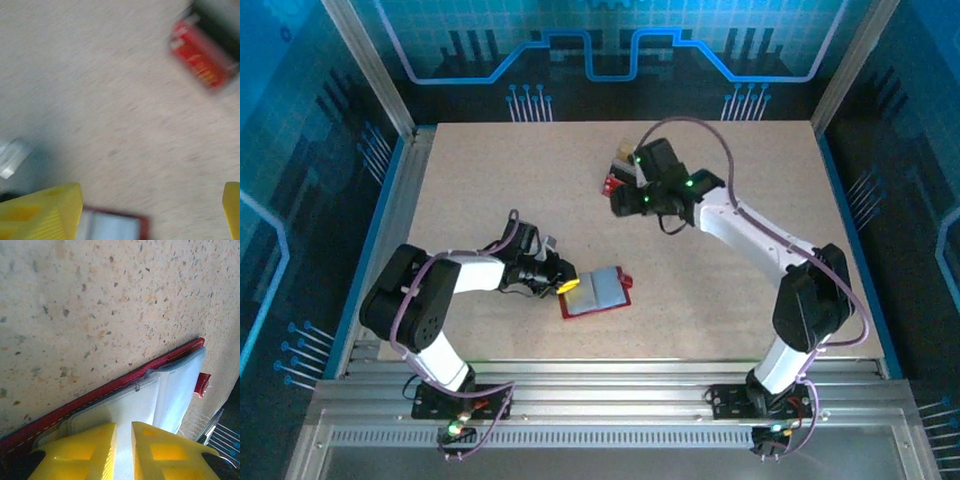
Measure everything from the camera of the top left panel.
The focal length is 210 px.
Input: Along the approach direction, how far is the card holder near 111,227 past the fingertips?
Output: around 9.7 cm
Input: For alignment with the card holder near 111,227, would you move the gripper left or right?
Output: left
